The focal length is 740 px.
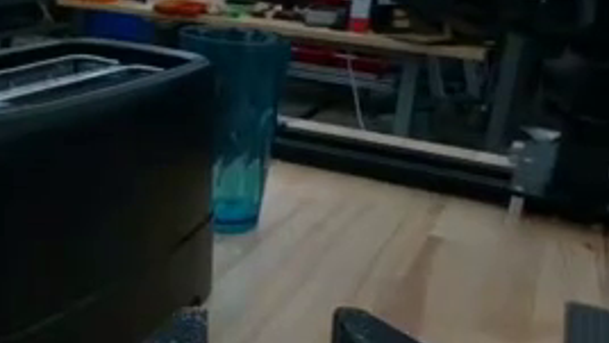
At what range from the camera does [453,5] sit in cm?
55.0

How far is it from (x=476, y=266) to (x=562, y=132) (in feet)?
0.668

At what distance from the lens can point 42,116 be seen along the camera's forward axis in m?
0.315

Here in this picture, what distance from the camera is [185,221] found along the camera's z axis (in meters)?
0.445

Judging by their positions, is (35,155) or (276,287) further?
(276,287)

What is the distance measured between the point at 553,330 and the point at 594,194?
9.95 inches

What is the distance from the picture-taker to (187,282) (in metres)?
0.463

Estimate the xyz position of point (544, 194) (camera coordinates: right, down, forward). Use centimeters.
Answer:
(22.7, 2.4, 74.0)

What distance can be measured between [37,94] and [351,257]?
302 mm

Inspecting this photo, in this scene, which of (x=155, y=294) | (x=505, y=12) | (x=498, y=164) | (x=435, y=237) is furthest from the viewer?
(x=498, y=164)

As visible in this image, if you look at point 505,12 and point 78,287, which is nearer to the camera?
point 78,287

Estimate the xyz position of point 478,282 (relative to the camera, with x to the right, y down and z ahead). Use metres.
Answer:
(0.130, 0.086, 0.576)

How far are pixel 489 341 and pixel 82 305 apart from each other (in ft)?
0.883

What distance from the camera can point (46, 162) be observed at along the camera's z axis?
0.318 metres

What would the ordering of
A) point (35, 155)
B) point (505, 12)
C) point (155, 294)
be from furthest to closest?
point (505, 12), point (155, 294), point (35, 155)

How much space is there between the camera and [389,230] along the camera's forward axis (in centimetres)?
66.2

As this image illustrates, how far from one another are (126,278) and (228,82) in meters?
0.228

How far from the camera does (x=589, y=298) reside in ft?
1.879

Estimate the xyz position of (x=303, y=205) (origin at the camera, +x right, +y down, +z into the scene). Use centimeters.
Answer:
(-0.3, 3.3, 70.4)

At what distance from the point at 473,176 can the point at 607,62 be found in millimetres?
178

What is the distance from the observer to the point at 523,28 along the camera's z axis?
1.858 feet

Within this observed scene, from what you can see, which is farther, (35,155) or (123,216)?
(123,216)

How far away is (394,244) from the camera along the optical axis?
633mm
